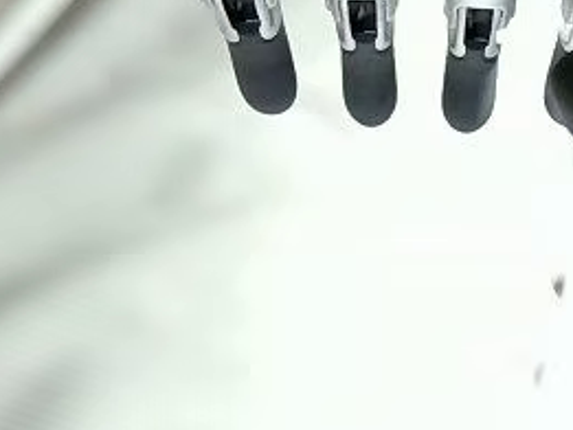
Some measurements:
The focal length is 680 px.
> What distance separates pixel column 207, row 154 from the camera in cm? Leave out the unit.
36.7
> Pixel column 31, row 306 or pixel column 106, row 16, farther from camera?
pixel column 106, row 16
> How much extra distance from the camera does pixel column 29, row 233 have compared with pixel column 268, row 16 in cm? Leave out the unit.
19.3
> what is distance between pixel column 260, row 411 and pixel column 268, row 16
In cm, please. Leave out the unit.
22.3
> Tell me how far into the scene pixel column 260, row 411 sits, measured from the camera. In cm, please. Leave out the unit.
33.1
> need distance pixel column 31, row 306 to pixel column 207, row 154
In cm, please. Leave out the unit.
10.8
